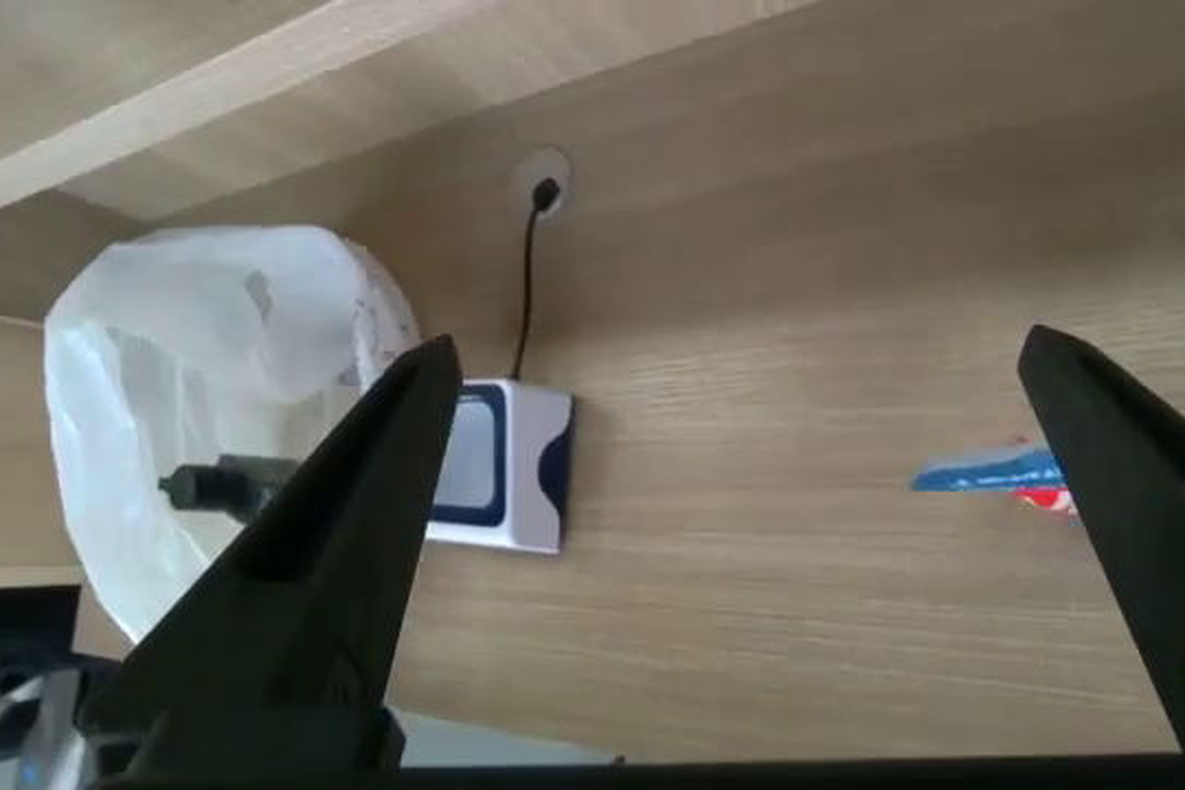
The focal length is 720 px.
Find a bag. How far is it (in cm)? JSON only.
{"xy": [227, 330], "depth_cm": 53.4}
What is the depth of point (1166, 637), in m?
0.087
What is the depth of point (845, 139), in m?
0.463
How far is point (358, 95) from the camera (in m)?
0.575
